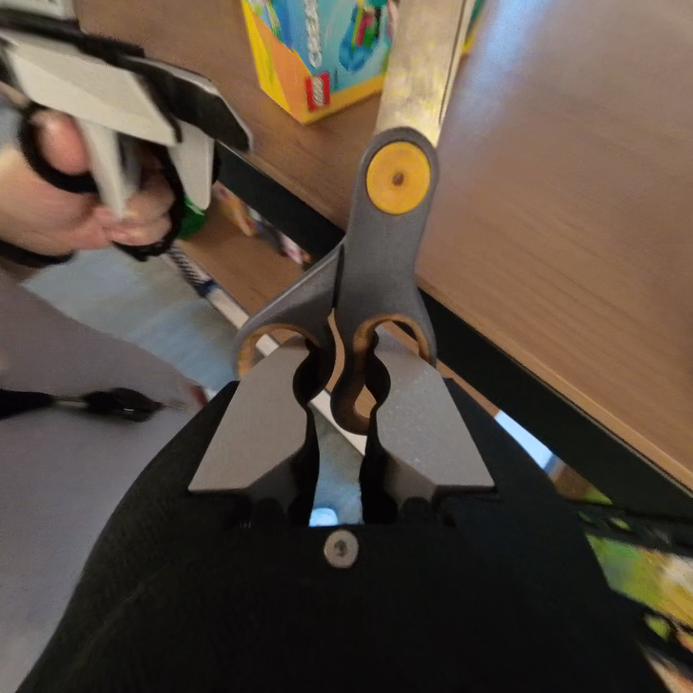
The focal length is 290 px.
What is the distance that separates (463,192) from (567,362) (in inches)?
5.02

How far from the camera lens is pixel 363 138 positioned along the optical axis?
219 millimetres

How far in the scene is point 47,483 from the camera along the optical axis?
7.00 inches

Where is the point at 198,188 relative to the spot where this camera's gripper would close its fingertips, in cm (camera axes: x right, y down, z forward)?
(-8.1, -7.5, 0.9)

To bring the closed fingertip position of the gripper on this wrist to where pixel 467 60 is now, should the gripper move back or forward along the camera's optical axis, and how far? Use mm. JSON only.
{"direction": "forward", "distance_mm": 113}

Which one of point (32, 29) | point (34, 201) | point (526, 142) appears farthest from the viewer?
point (526, 142)

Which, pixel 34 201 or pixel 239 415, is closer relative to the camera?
pixel 239 415

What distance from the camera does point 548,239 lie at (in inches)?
7.13

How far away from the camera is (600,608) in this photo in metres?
0.047

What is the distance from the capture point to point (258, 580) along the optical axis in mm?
46

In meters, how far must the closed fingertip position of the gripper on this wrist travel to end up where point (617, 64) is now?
0.369

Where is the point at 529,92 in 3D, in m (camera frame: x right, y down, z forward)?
(0.156, -0.216, 0.247)

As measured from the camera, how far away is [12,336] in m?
0.201

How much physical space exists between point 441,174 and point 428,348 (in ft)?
0.530

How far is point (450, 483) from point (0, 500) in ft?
0.763

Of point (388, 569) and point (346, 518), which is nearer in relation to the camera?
point (388, 569)

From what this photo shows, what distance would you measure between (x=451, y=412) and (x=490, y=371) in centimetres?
11.1

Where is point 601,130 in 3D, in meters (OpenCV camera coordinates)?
(0.199, -0.168, 0.227)

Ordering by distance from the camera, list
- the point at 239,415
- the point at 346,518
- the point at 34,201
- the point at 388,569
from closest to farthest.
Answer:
the point at 388,569
the point at 239,415
the point at 34,201
the point at 346,518

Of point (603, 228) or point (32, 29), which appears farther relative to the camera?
point (603, 228)

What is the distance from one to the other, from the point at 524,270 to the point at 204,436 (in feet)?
0.604

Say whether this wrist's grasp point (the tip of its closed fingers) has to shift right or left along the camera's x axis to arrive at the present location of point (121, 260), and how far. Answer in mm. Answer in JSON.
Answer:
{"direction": "left", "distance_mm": 1257}

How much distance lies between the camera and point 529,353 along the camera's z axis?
149 mm

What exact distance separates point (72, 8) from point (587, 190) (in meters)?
0.330

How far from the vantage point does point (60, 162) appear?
0.454ft

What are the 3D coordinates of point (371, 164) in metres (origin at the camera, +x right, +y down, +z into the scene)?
(0.007, -0.047, 0.075)

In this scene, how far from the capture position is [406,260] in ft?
0.286
